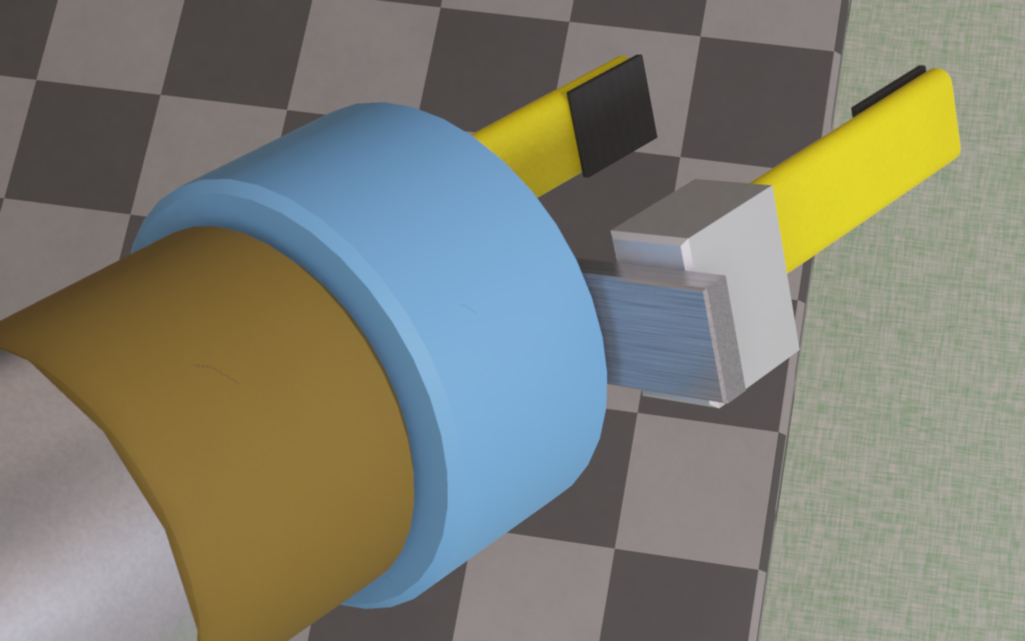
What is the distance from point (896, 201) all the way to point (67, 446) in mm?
1429

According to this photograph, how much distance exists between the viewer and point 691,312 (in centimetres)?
36.4

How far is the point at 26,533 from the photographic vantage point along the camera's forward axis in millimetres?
306

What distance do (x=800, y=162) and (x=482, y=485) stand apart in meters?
0.09

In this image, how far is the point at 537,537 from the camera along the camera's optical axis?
727mm

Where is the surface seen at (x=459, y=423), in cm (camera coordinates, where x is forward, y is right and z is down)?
(35.4, -0.8, 1.6)

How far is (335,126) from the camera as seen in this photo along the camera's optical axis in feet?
1.25

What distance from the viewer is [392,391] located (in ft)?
1.16

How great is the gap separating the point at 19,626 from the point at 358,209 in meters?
0.09

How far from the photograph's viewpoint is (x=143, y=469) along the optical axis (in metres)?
0.32

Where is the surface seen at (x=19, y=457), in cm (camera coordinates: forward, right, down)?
(31.1, -6.6, 1.8)

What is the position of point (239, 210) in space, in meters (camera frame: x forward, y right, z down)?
(0.364, -0.043, -0.017)

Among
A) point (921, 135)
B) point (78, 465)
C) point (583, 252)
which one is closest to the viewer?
point (78, 465)

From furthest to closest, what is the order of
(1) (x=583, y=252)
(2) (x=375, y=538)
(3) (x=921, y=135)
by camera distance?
(1) (x=583, y=252) → (3) (x=921, y=135) → (2) (x=375, y=538)

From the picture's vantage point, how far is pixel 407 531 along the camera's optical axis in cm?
36.3

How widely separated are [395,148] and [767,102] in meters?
0.41

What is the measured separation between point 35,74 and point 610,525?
257mm

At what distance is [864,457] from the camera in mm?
1633

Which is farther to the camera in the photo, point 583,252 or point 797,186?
point 583,252

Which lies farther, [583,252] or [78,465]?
[583,252]

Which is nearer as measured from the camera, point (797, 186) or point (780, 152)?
point (797, 186)

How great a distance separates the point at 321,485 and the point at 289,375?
1.7 centimetres

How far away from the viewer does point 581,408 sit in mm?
377
